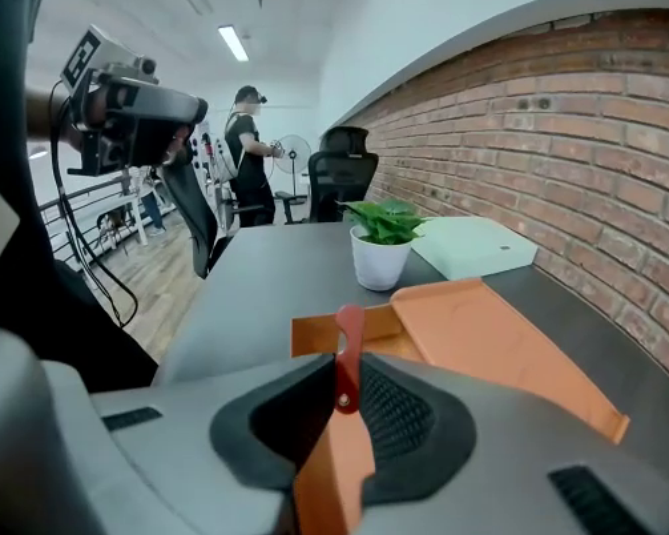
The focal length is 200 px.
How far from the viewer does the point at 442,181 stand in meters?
0.79

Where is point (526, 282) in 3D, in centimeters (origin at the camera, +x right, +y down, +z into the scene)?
(45.4, 4.6, 36.5)

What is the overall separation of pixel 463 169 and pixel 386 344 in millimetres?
765

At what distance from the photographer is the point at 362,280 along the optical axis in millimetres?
370

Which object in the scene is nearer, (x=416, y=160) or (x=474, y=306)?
(x=474, y=306)

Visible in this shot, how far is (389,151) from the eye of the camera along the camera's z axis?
1.25 meters

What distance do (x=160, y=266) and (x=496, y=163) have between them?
2753mm

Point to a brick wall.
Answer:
(608, 148)

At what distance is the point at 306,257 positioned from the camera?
0.48 m

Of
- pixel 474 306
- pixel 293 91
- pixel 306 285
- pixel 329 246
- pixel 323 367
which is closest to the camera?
pixel 323 367

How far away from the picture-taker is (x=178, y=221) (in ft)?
10.08

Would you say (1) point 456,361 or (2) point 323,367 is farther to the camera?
(1) point 456,361

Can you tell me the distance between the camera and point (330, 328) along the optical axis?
0.782 feet

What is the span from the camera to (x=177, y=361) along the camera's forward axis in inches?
8.73

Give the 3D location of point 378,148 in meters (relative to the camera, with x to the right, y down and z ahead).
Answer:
(0.351, -0.958, 1.426)

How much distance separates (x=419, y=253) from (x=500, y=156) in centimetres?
45.2

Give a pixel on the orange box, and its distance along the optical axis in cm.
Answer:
(478, 336), 17.7 cm

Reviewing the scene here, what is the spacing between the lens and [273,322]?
0.977ft

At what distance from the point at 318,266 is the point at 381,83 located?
1236 millimetres
